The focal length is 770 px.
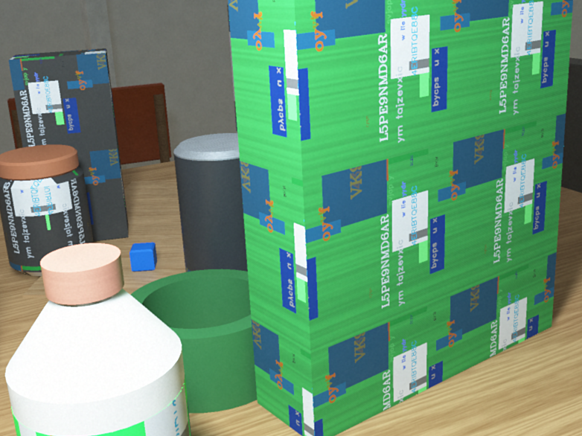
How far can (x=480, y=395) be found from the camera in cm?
44.5

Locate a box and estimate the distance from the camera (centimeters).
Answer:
[76, 120], 68.3 centimeters

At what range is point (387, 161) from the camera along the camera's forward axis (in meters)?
0.389

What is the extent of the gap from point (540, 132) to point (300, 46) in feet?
0.628

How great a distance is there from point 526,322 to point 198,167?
0.241 metres

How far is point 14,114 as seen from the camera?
2024 mm

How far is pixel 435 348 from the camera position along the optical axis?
448mm

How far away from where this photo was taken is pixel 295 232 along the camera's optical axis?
37.4 cm

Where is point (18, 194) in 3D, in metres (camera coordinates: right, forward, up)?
(-0.219, 0.617, 0.019)

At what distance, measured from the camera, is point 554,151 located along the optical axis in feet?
1.554

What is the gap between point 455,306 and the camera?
0.451 m

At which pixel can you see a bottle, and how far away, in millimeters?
[96,358], 282 millimeters

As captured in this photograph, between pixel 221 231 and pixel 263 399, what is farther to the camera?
pixel 221 231

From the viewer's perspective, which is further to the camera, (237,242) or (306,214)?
(237,242)

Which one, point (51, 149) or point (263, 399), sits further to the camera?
point (51, 149)

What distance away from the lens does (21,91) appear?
26.21 inches

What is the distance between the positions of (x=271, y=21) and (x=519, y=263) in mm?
232

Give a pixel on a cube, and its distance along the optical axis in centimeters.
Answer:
(143, 257), 63.9 centimeters

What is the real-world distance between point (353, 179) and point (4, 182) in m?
0.360

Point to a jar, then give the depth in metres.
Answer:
(41,203), 0.620 metres

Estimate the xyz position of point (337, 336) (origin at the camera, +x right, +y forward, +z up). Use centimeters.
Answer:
(2.4, 39.7, -6.2)
